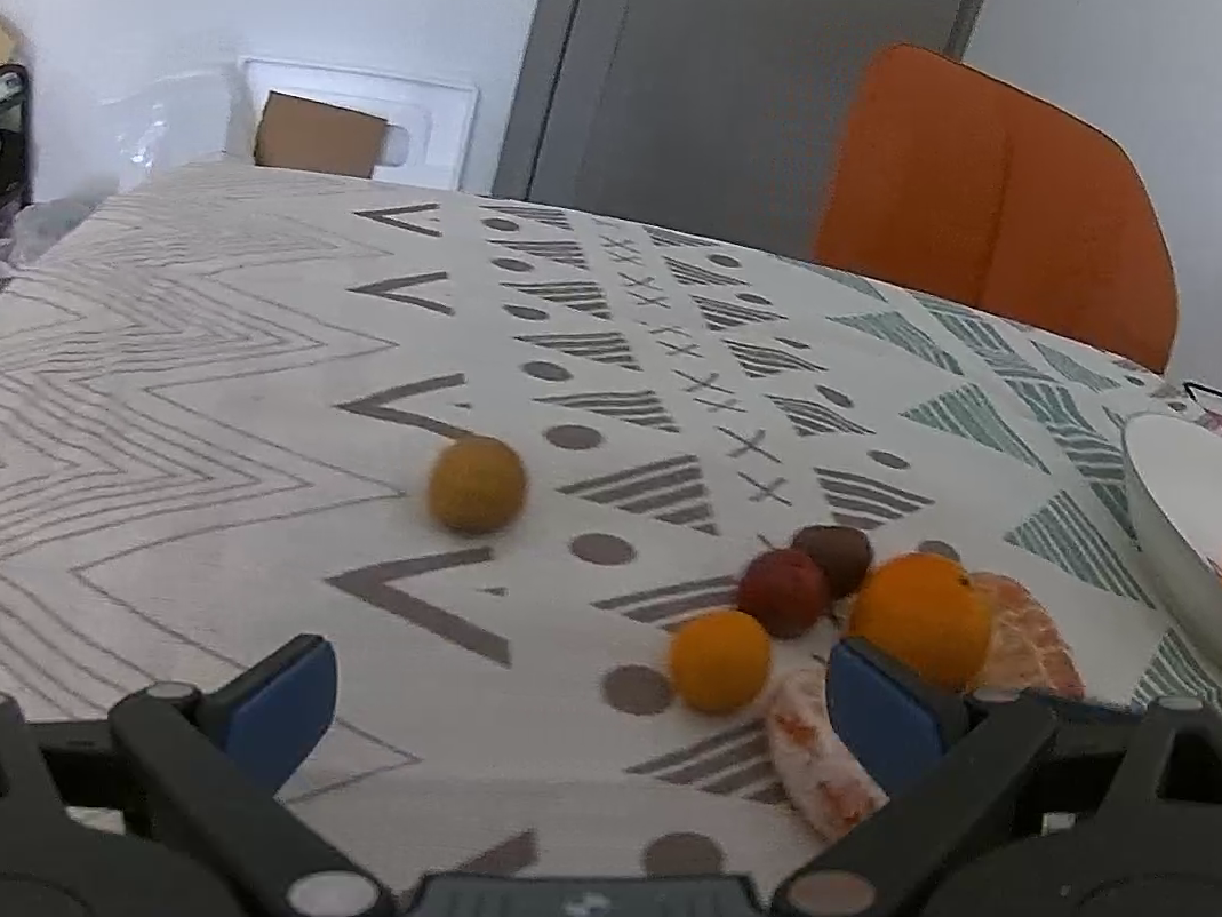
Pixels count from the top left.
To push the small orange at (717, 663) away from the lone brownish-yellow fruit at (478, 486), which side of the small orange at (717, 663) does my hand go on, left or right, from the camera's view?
left
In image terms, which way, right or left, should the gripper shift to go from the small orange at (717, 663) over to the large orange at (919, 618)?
right
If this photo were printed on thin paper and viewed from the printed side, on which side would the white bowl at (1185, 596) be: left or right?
right
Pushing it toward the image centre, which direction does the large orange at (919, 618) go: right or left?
left
